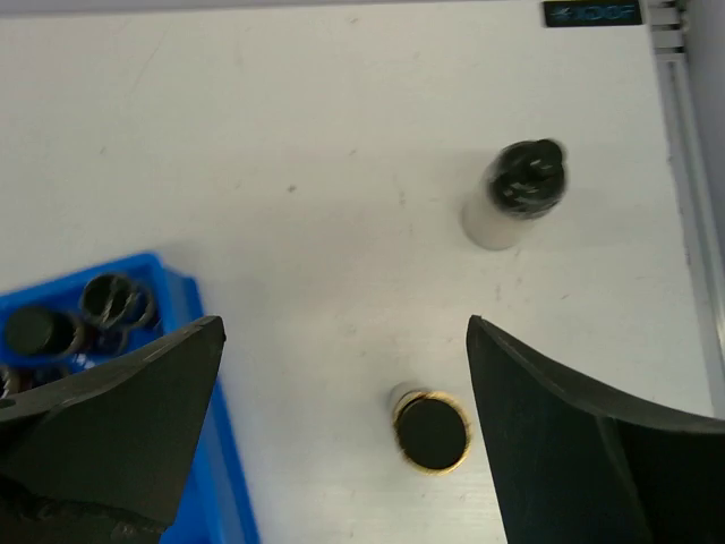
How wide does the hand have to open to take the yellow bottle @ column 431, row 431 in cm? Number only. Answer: 4.2
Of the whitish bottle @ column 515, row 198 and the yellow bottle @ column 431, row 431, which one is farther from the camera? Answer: whitish bottle
